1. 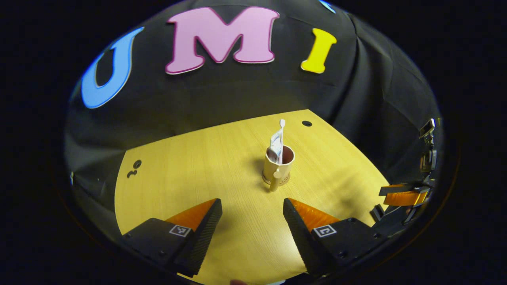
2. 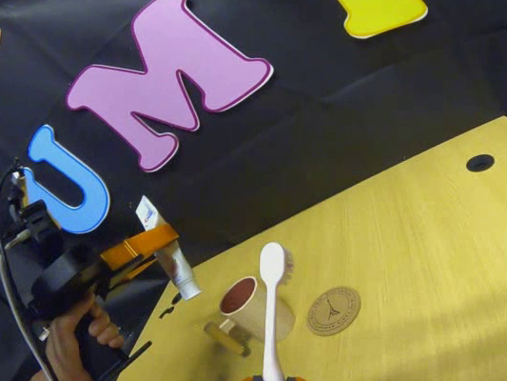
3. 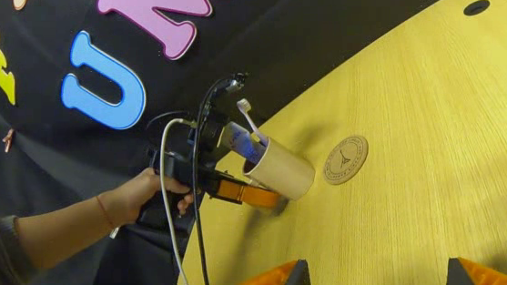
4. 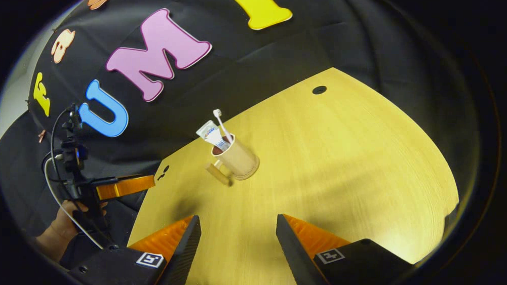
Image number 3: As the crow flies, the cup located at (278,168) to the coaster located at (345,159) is 4 in.
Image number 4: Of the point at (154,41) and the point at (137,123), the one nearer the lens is the point at (154,41).
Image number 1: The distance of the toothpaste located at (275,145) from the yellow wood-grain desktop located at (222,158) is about 9 in.
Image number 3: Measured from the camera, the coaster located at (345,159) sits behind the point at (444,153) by 6 in.
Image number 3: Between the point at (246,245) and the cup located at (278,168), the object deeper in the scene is the point at (246,245).
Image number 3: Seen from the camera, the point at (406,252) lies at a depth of 9 in.
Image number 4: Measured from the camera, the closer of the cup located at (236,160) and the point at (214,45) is the cup located at (236,160).
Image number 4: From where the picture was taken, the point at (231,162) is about 16 in away.
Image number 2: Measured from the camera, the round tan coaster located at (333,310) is 15 in away.
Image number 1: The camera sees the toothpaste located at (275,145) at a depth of 11 in.
